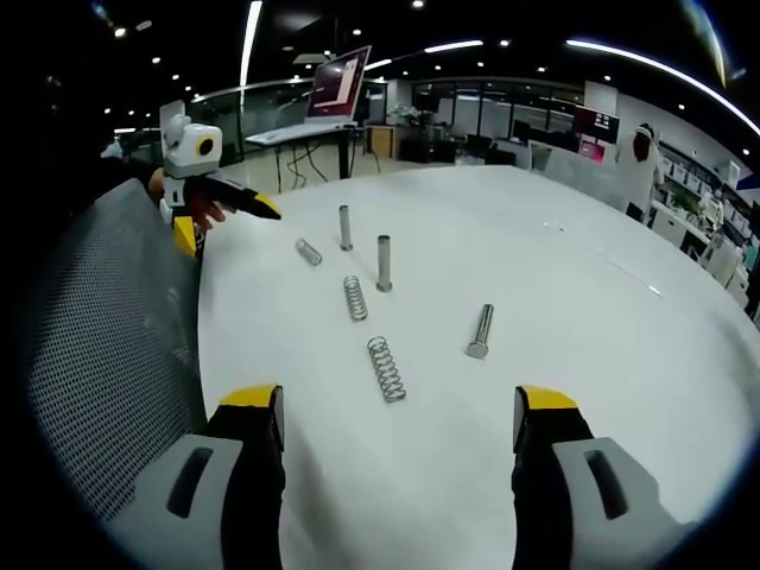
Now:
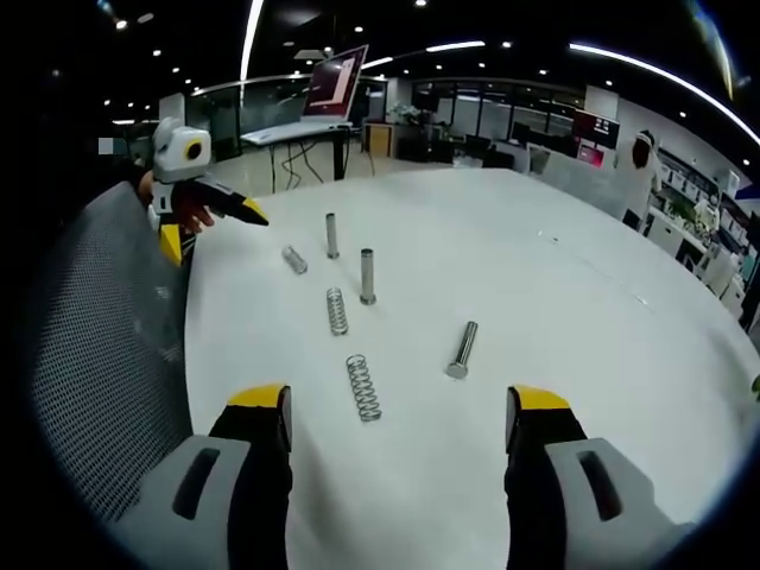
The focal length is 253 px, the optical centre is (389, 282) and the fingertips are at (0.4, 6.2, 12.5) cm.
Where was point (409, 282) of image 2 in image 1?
[423, 270]
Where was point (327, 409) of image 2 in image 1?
[348, 392]
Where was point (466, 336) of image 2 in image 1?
[483, 318]
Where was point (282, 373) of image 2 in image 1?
[297, 363]
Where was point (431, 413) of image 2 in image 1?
[453, 393]
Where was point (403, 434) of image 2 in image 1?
[426, 414]
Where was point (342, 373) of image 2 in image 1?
[364, 356]
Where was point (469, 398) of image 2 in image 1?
[489, 379]
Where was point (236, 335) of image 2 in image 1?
[252, 325]
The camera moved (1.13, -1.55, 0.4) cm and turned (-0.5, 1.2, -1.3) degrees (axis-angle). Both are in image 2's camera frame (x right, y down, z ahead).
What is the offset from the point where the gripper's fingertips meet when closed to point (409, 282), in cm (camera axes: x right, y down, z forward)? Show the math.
In image 1: (423, 270)
Lens distortion: small
With the camera's turn undone = (423, 270) rotated by (0.5, -1.2, 1.3) degrees = (418, 269)
Shift in y = 269 − 282 = -13 px
Pixels from centre = 269 − 282 = -13 px
Depth = (focal length × move down − pixels from centre × move ahead) / shift = (253 × (-1.55) − (-13) × 0.4) / (-13) = (-392.15 − (-5.2)) / (-13) = -386.95 / (-13) = 29.8 cm
Right of the camera = (x − centre x) × depth / focal length = (409 − 389) × 29.8 / 253 = 2.4 cm
Down from the camera = (y − centre y) × depth / focal length = (282 − 282) × 29.8 / 253 = 0.0 cm
Offset = (right, down, depth) − fingertips = (2.4, 0.0, 29.8) − (0.4, 6.2, 12.5) = (2.0, -6.2, 17.3) cm
If I closed now, would that point be between the fingertips? no
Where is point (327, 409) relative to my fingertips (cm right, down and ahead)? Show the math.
In image 1: (348, 392)
Lens distortion: too large to triangulate
Depth ≈ 16.2 cm
Right of the camera ≈ -4.5 cm
Down from the camera ≈ 9.1 cm
Offset = (right, down, depth) − fingertips = (-4.5, 9.1, 16.2) − (0.4, 6.2, 12.5) = (-4.9, 2.9, 3.7) cm
If I closed now, would that point be between the fingertips? no
